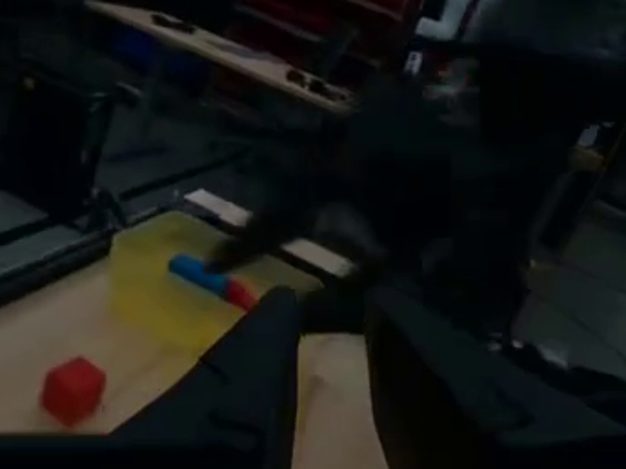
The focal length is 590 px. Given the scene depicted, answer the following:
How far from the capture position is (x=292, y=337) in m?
0.09

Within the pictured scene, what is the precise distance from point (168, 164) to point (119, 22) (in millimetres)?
777

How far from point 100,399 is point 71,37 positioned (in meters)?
3.62

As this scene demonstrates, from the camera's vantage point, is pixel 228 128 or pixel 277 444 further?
pixel 228 128

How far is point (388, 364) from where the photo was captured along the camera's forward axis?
9.1cm

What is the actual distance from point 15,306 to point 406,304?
1.566 feet

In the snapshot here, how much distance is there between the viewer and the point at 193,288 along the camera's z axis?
1.666 feet

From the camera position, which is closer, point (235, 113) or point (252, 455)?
point (252, 455)

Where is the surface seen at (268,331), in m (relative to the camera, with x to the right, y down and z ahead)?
(-0.006, 0.014, 0.084)

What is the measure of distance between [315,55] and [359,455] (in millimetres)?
3215

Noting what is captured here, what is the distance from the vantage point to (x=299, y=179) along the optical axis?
1.020 feet

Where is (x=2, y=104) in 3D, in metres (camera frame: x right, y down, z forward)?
(-1.262, -0.528, 2.299)

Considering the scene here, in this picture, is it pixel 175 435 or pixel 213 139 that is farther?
pixel 213 139

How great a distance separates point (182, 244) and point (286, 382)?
0.56 m

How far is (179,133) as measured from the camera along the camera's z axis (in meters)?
3.75

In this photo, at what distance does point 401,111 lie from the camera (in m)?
0.27

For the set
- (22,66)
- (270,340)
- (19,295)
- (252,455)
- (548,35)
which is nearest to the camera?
(252,455)

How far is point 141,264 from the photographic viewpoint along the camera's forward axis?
51.3cm

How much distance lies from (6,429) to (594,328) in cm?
333.4

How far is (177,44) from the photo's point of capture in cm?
276.2

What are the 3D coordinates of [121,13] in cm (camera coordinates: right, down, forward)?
(-97.2, -111.7, 288.1)

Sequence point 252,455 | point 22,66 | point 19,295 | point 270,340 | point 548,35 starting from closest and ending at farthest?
point 252,455 → point 270,340 → point 548,35 → point 19,295 → point 22,66

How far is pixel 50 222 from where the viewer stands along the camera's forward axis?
7.481 feet
